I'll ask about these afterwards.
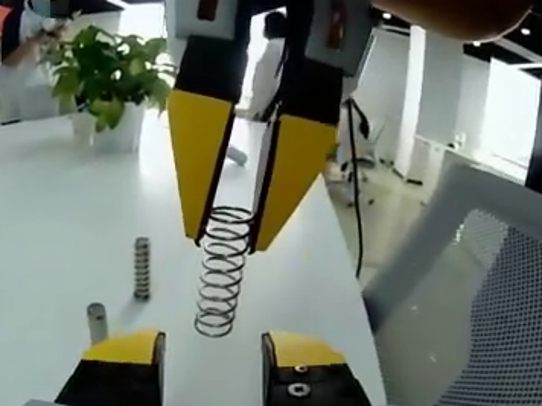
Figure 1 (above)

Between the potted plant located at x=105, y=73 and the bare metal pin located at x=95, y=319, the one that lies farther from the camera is the potted plant.
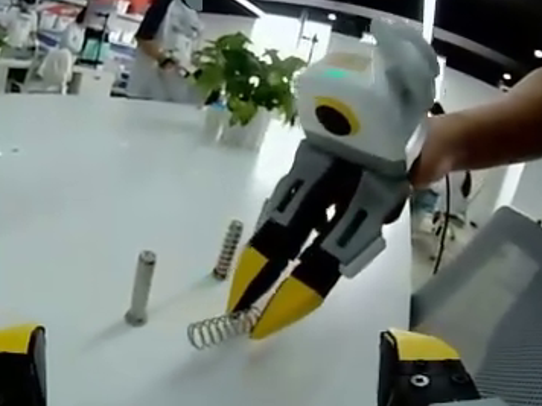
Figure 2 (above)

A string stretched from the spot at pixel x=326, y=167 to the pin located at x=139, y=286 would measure 14.4 cm.
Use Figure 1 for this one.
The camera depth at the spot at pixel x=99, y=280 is 26.2 cm.
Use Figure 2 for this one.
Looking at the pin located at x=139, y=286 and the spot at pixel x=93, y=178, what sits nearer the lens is the pin located at x=139, y=286.
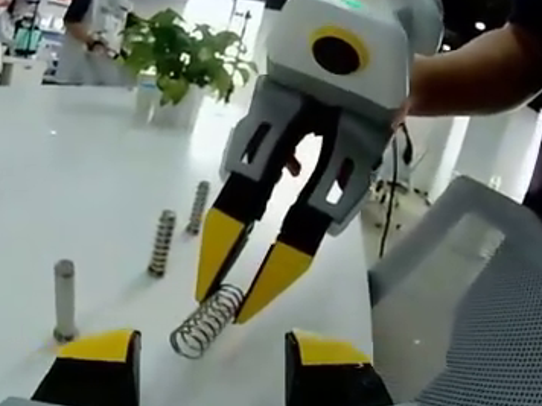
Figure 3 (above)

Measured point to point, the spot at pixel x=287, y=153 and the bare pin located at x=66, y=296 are 14.6 cm apart.
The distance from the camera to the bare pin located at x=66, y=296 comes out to 14.3 cm.
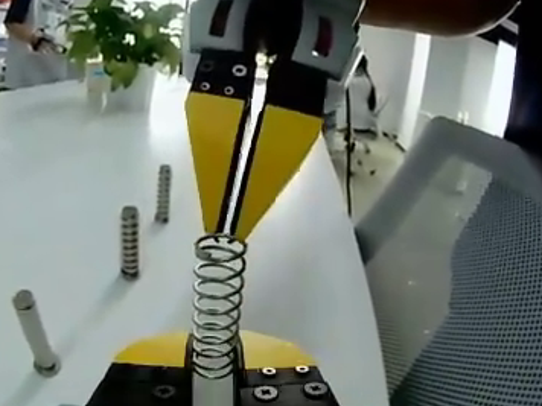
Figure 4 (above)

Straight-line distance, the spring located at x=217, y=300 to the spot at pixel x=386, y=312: 23.2 cm.
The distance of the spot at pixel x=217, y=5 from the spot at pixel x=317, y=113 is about 6.8 cm.
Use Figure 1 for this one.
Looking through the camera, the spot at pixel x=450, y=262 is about 26.3 cm away.
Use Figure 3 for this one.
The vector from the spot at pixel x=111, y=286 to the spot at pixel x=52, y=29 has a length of 486.4 cm.
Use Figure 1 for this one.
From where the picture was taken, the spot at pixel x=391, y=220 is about 300.4 cm away.
